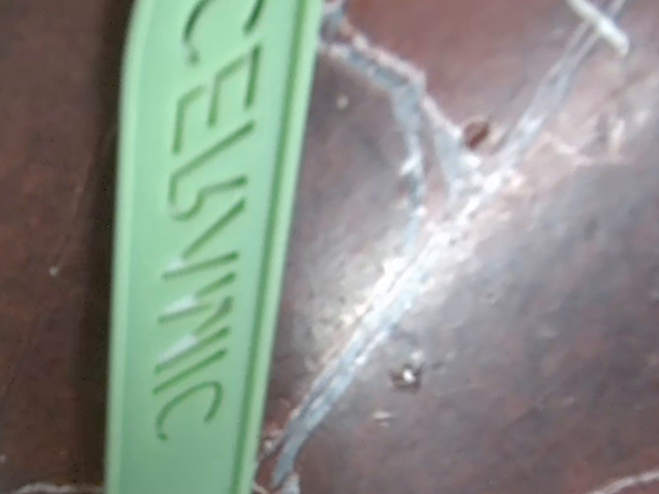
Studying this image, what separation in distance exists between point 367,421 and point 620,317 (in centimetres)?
3.4

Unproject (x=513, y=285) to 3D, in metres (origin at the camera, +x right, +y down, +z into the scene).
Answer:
(0.022, 0.005, 0.082)

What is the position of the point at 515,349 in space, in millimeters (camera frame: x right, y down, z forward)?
(23, 13, 85)

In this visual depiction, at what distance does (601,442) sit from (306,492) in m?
0.042

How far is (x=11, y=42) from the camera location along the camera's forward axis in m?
0.057

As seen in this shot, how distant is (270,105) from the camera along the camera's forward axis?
0.065 m

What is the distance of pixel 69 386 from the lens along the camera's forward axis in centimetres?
6.7

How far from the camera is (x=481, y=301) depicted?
81 mm

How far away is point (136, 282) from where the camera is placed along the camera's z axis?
6.4 centimetres

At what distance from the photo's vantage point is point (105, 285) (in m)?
0.066

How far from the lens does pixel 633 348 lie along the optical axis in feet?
0.294

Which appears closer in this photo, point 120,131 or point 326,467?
point 120,131

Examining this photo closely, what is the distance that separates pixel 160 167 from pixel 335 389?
0.121ft

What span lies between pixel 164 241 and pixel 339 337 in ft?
0.087

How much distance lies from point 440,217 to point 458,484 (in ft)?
0.124

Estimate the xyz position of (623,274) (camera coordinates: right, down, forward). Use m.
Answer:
(0.035, 0.004, 0.086)

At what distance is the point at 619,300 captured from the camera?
8.7 cm

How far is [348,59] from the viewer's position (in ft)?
0.227
